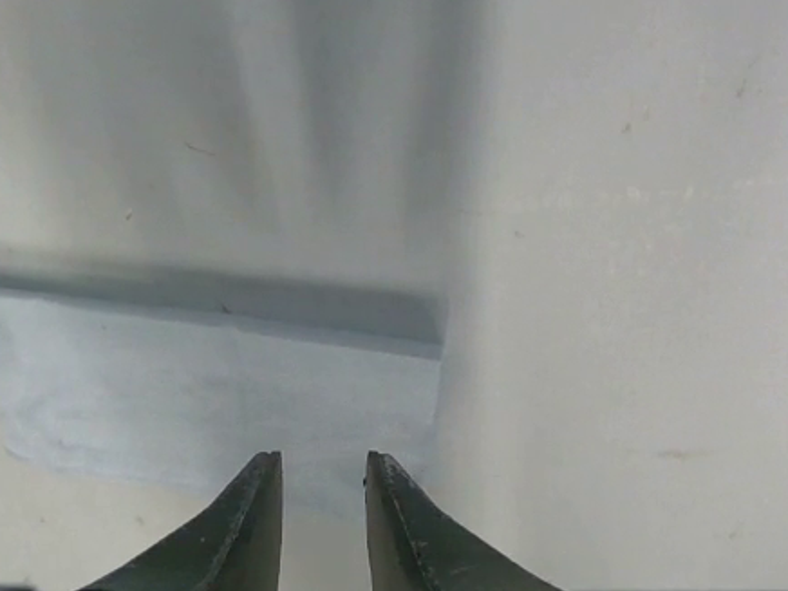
> Tool tip moves 6 centimetres along its heading. Still short of the cloth near (194, 382) afterwards? Yes or no?
No.
> To get my fingers lined up with the cloth near (194, 382), which way and how far do I move sideways (centimeters)? A rough figure will do. Number only. Positive means right.
-4
